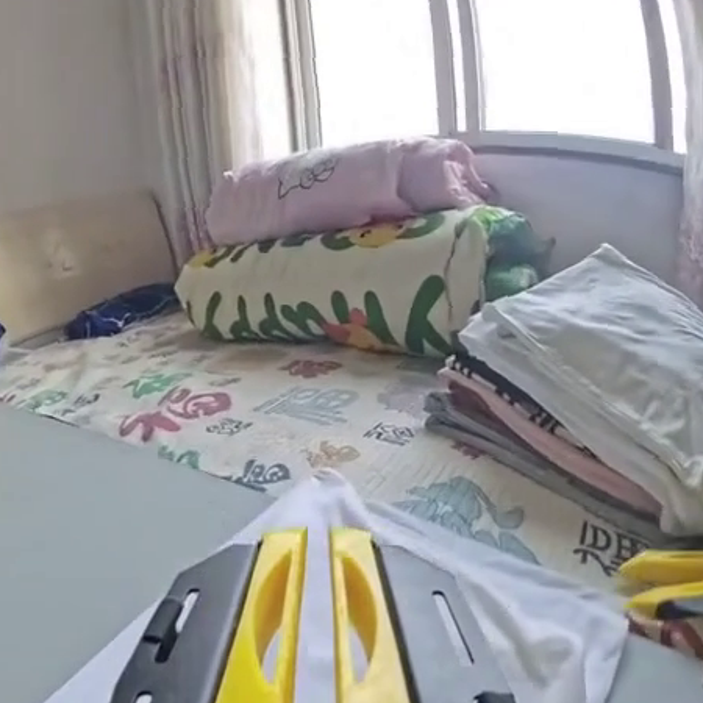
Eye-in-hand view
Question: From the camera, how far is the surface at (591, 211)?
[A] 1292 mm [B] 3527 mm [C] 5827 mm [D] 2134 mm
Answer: A

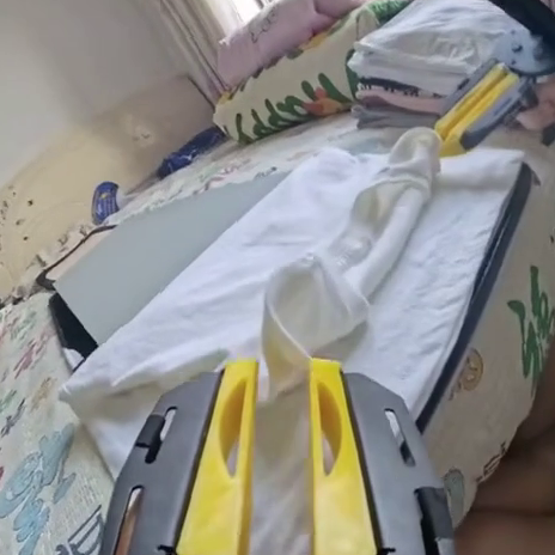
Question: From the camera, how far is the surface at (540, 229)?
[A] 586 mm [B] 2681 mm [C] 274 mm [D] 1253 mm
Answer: C

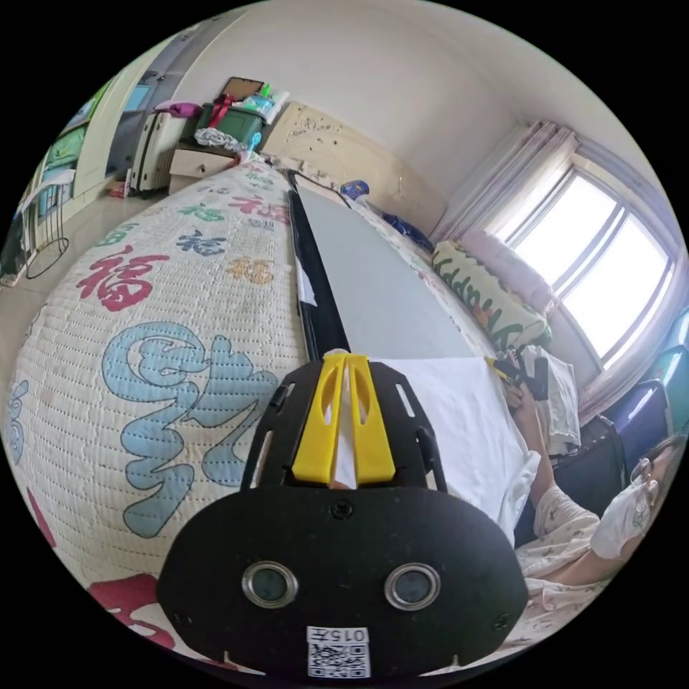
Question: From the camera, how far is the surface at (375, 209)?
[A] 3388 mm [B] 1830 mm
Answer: B

